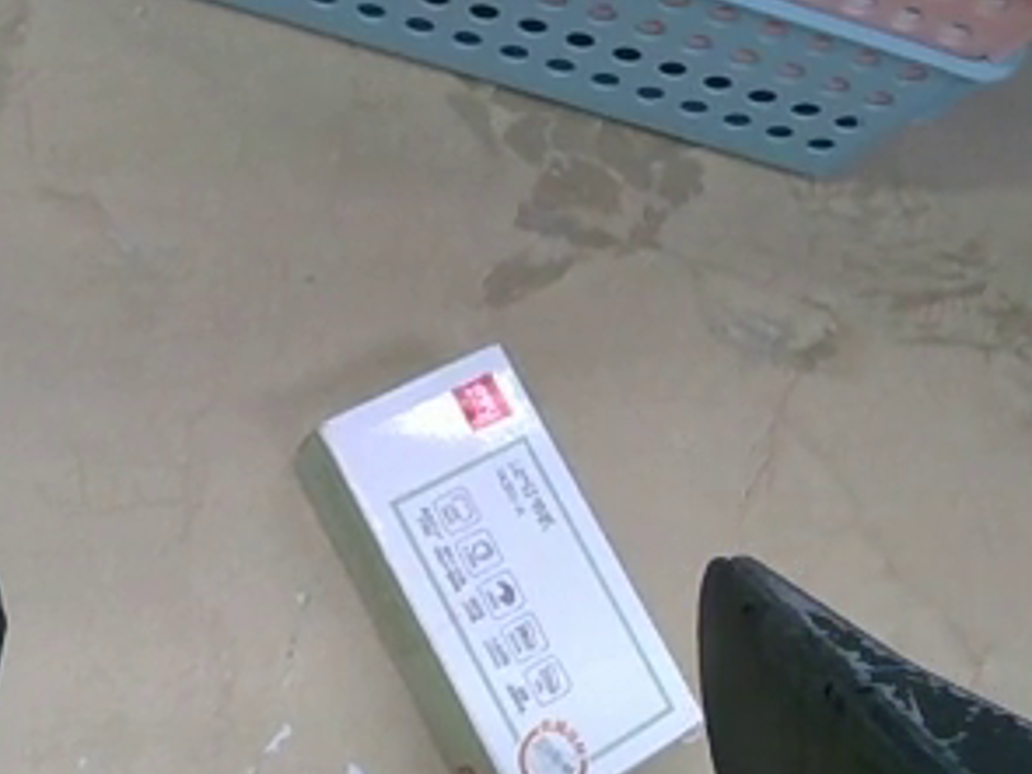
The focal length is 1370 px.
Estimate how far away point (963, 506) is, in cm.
42.8
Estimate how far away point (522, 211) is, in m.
0.417
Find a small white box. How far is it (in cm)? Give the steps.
Pixel: (502, 632)
Opposite edges: (389, 651), (602, 537)
Size in pixels = sqrt((602 - 389)**2 + (651 - 537)**2) = 242 px
True size ~ 6.2 cm
Depth = focal length * true size / size in pixels = 1370 * 6.2 / 242 = 35.1 cm
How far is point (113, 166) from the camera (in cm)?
38.3
